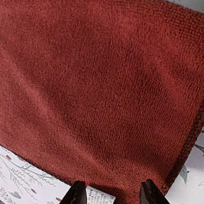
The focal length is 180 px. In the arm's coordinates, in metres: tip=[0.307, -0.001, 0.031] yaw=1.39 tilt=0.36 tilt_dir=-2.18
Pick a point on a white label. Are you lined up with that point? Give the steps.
White label: at (99, 199)
Where the gripper would land: (122, 167)
Offset right in the picture: about -0.015 m
Offset up in the picture: about -0.030 m
Picture right, in the arm's axes = (cos(yaw), sin(yaw)) = (cos(1.39), sin(1.39)) = (0.180, 0.984)
Picture up, in the arm's axes = (-sin(yaw), cos(yaw)) = (-0.984, 0.180)
Move = offset right * picture right + offset up * picture up = -0.015 * (0.180, 0.984) + (-0.030) * (-0.984, 0.180) = (0.027, -0.020) m
Target = tip + move = (0.307, -0.001) + (0.027, -0.020) = (0.334, -0.021) m
Length of the move = sqrt(0.027^2 + (-0.020)^2) = 0.034 m
Lined up (within 0.02 m)? 0.034 >= 0.02, so no
